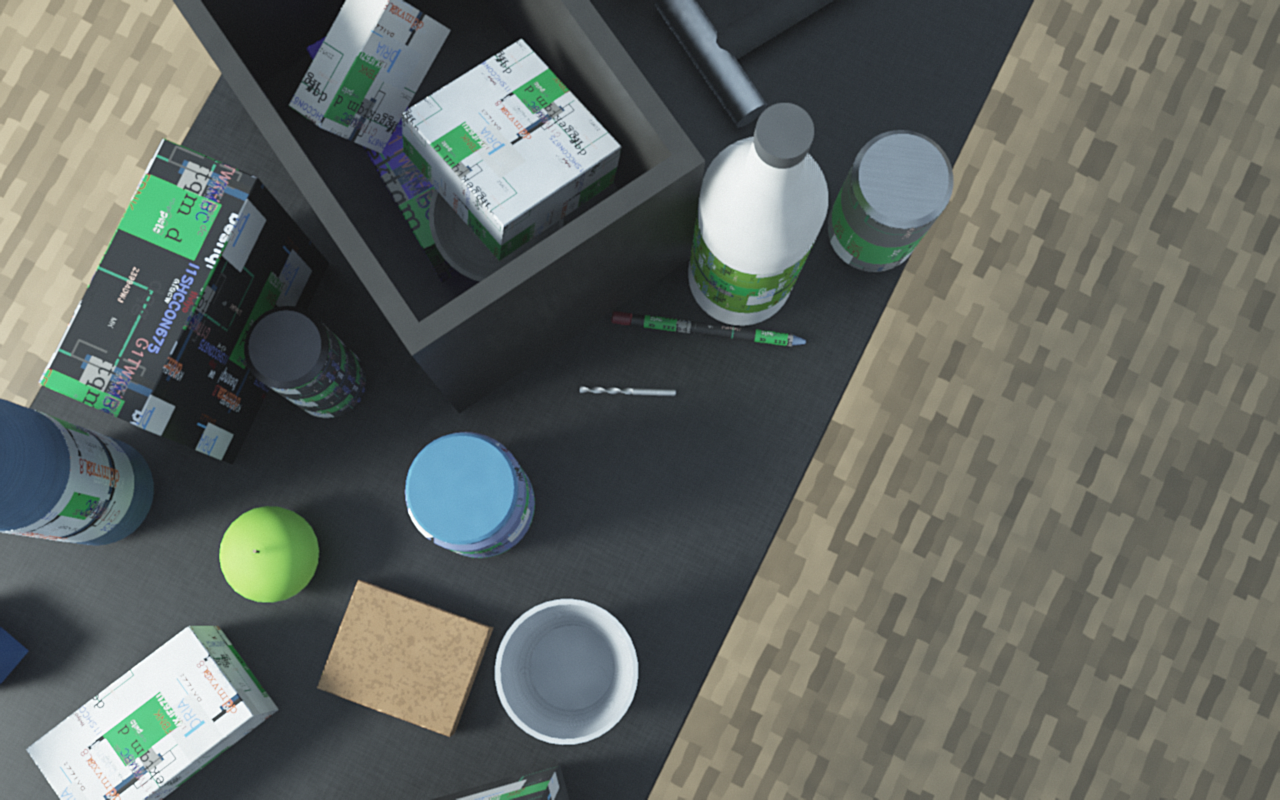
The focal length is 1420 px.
what depth is the box @ x=405, y=658 at
In centimeters, please.
The box @ x=405, y=658 is at a depth of 96 cm.

Which is at a greater distance from the camera, the point at x=704, y=393 or the point at x=73, y=505?
Between the point at x=704, y=393 and the point at x=73, y=505, the greater distance from the camera belongs to the point at x=704, y=393.

The point at x=190, y=70 or the point at x=408, y=363: which one is nearer the camera?
Of the point at x=190, y=70 and the point at x=408, y=363, the one in front from the camera's view is the point at x=408, y=363.

Is the point at x=461, y=251 less than 200 cm away from where the picture was taken? True or false?
true

Work out which of the point at x=953, y=702 and the can @ x=889, y=200 is closer to the camera.
In the depth comparison of the point at x=953, y=702 and the can @ x=889, y=200, the closer one is the can @ x=889, y=200.

